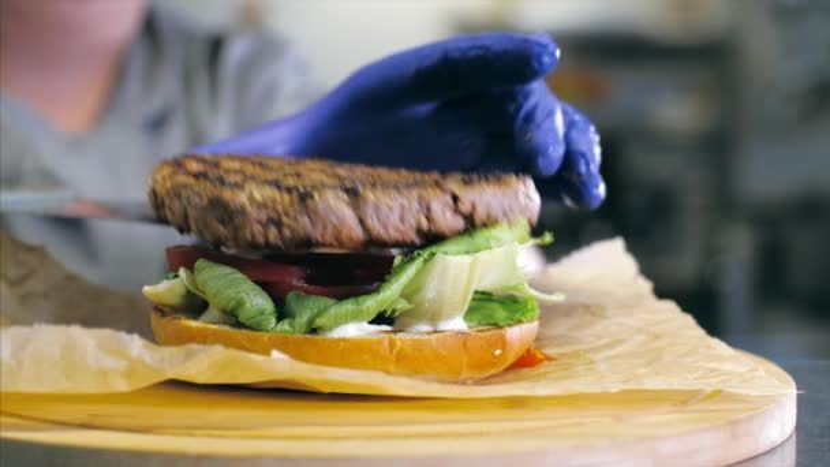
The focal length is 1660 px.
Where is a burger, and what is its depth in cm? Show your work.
Position in the image: (347, 262)
Endpoints: (171, 246), (556, 295)
Apparent span = √((556 − 171)² + (295 − 246)²) = 388 px
True span ≈ 11.7 cm
Distance = focal length × true span / apparent span = 1660 × 11.7 / 388 = 50.1 cm
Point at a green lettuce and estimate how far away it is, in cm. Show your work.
Position in the image: (403, 294)
Endpoints: (179, 291), (556, 294)
Apparent span = √((556 − 179)² + (294 − 291)²) = 377 px
True span ≈ 11.3 cm
Distance = focal length × true span / apparent span = 1660 × 11.3 / 377 = 49.8 cm
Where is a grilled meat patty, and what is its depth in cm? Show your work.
Position in the image: (329, 202)
Endpoints: (149, 194), (537, 205)
Apparent span = √((537 − 149)² + (205 − 194)²) = 388 px
True span ≈ 11.6 cm
Distance = focal length × true span / apparent span = 1660 × 11.6 / 388 = 49.6 cm
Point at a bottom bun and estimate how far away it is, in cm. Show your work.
Position in the image: (369, 350)
Endpoints: (153, 333), (519, 355)
Apparent span = √((519 − 153)² + (355 − 333)²) = 367 px
True span ≈ 10.9 cm
Distance = focal length × true span / apparent span = 1660 × 10.9 / 367 = 49.3 cm
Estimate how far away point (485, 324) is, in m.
0.515
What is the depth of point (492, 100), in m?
0.590
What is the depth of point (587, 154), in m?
0.576
